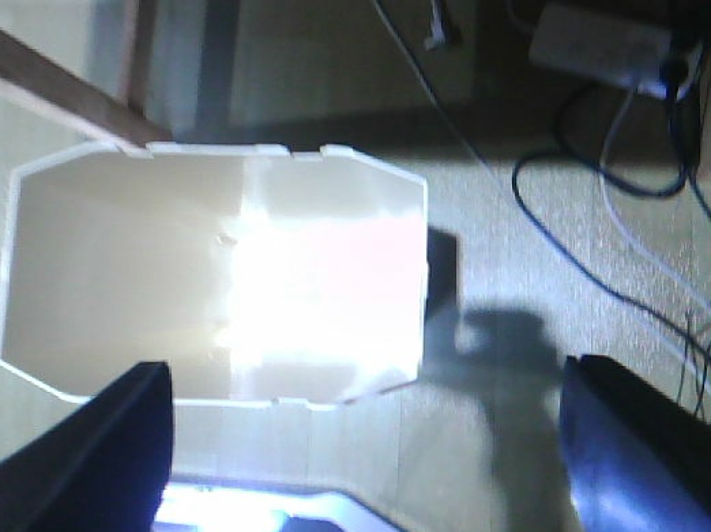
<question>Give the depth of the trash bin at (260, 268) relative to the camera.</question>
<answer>0.822 m</answer>
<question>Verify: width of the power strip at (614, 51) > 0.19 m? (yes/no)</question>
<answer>no</answer>
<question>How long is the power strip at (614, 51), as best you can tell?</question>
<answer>0.179 m</answer>
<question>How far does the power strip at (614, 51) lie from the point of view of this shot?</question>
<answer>0.946 m</answer>
